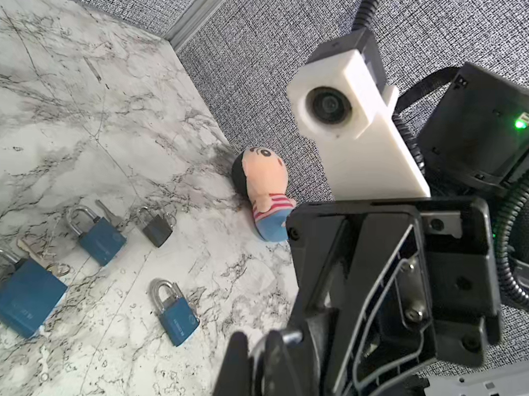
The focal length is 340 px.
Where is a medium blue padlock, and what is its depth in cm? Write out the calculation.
Pixel: (102, 240)
Edge pixels: (70, 208), (115, 254)
Size in pixels = √((115 - 70)² + (254 - 208)²) = 64 px
True size ≈ 6.5 cm
Depth = focal length · true size / size in pixels = 340 · 6.5 / 64 = 34.5 cm
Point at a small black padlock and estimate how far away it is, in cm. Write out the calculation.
Pixel: (152, 221)
Edge pixels: (140, 208), (167, 238)
Size in pixels = √((167 - 140)² + (238 - 208)²) = 40 px
True size ≈ 5.0 cm
Depth = focal length · true size / size in pixels = 340 · 5.0 / 40 = 42.5 cm
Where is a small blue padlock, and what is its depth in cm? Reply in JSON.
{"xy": [21, 303], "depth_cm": 24.9}
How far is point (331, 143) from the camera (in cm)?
17.3
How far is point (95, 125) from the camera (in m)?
0.443
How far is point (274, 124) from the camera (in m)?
0.775
